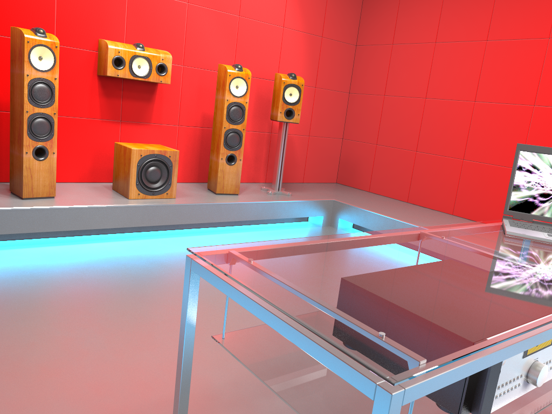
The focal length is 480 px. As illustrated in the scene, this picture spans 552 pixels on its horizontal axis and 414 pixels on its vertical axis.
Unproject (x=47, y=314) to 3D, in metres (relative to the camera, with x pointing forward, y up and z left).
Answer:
(2.09, -0.47, 1.00)

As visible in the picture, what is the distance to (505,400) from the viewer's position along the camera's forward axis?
91 cm

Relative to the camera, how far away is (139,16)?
3.71 metres

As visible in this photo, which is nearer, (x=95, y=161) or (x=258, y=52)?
(x=95, y=161)

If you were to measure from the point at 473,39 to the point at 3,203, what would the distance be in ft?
12.5

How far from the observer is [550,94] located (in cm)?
361

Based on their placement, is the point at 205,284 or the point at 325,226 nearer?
the point at 205,284

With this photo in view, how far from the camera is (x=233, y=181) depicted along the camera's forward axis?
3948mm

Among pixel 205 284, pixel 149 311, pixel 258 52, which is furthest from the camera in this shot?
pixel 258 52

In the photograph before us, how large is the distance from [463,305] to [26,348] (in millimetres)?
1634

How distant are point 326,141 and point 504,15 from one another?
6.69 feet

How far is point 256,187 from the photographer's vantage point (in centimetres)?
451

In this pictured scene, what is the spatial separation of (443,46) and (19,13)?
3421 millimetres

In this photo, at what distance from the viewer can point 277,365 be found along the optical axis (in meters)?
0.98

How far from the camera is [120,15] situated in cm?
362

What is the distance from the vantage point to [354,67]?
5.16m

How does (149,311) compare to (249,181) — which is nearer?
(149,311)

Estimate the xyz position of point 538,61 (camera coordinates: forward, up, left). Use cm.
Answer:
(366, 111, -201)

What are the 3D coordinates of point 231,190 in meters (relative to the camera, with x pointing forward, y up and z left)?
(3.96, 0.14, 0.37)

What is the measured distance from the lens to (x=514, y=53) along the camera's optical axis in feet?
12.5

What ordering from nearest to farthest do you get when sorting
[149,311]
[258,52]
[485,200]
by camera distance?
[149,311] < [485,200] < [258,52]

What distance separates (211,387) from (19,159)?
2.09 m

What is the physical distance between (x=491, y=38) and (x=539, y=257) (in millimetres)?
3262
